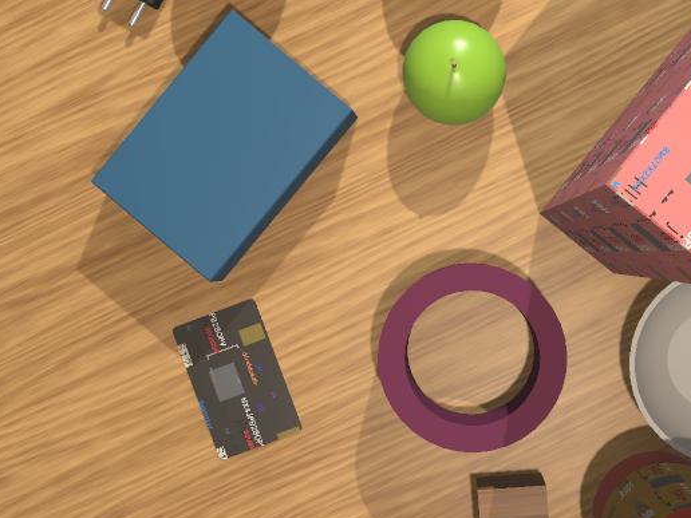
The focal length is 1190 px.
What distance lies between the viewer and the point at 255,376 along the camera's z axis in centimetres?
72.4

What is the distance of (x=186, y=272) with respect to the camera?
728 mm

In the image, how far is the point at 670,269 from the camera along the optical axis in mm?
483

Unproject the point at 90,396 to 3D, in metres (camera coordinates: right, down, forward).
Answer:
(-0.156, 0.084, 0.734)

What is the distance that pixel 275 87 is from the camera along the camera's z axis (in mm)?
682

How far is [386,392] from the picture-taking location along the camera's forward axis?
26.37 inches

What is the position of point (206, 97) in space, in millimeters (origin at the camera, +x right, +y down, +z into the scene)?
(-79, -93, 686)

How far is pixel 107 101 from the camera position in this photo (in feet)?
2.401

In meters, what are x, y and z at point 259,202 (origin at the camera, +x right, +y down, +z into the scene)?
(-0.049, -0.032, 0.683)

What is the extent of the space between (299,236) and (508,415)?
0.167 metres

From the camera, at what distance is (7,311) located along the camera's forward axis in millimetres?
738

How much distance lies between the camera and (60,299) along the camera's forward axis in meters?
0.735

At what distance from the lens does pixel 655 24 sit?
0.702 metres
